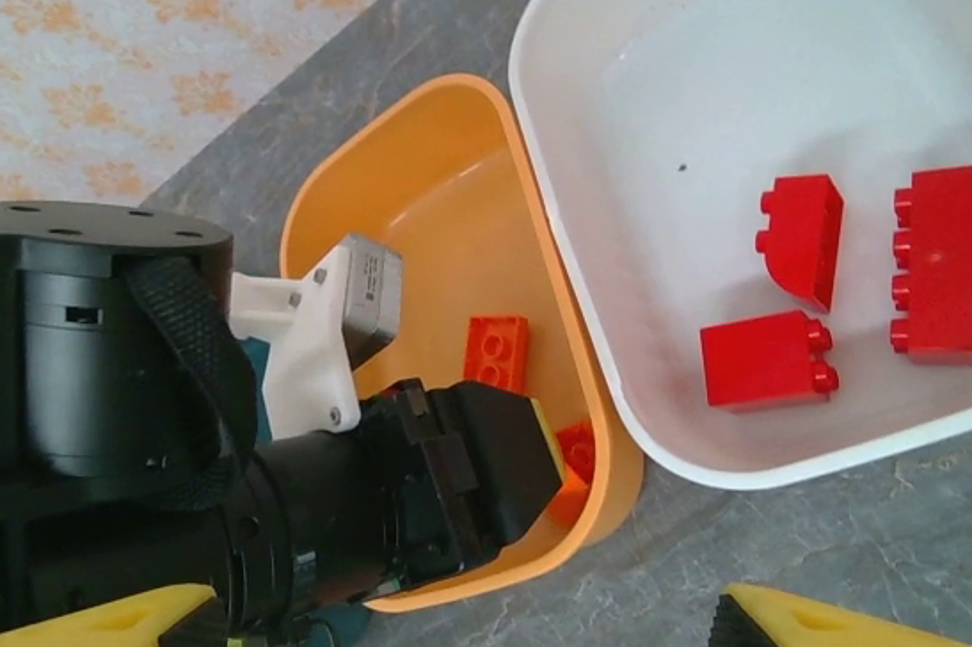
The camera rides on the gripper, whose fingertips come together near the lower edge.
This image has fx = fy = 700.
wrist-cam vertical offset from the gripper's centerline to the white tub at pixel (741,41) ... up: 6 centimetres
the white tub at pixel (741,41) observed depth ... 32 centimetres
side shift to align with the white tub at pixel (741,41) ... right: 13 centimetres
